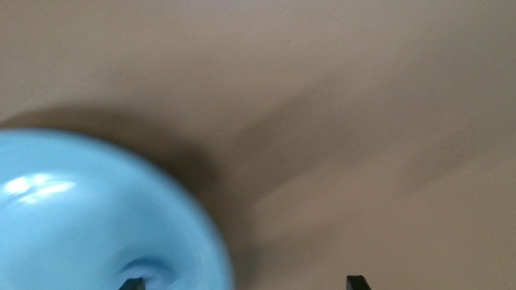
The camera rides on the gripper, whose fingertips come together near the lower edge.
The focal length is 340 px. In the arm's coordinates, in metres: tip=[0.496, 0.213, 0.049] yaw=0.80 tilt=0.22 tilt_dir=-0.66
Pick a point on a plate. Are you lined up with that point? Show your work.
Plate: at (85, 217)
Spot straight below the gripper: (249, 222)
Gap right in the picture ≈ -0.099 m
Gap up in the picture ≈ 0.010 m
Picture right, in the arm's axes = (cos(yaw), sin(yaw)) = (cos(0.80), sin(0.80)) = (0.697, 0.717)
Picture up, in the arm's axes = (-sin(yaw), cos(yaw)) = (-0.717, 0.697)
Move = gap right · picture right + gap up · picture up = -0.099 · (0.697, 0.717) + 0.010 · (-0.717, 0.697) = (-0.076, -0.064) m
Goal = tip + move = (0.496, 0.213) + (-0.076, -0.064) = (0.420, 0.149) m
Length of the move = √((-0.076)² + (-0.064)²) = 0.099 m
Lined up (within 0.02 m)? 0.099 ≥ 0.02, so no
